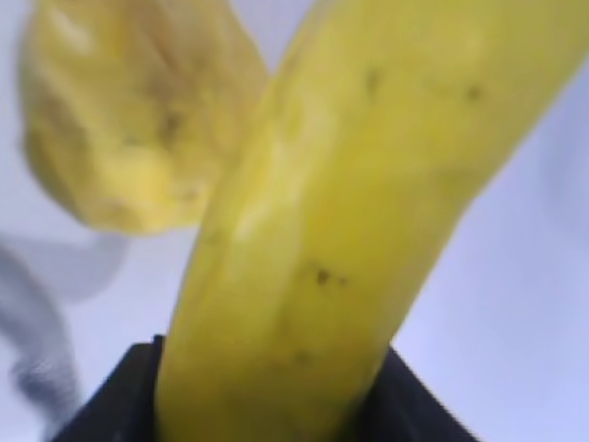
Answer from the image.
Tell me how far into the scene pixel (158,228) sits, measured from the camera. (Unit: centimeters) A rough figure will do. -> 18 cm
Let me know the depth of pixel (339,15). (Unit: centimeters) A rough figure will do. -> 9 cm
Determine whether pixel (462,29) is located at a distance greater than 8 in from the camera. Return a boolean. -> False
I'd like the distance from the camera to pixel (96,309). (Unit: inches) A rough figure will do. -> 9 in
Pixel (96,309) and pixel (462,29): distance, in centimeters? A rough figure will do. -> 18 cm
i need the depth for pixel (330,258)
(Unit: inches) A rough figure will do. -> 4 in
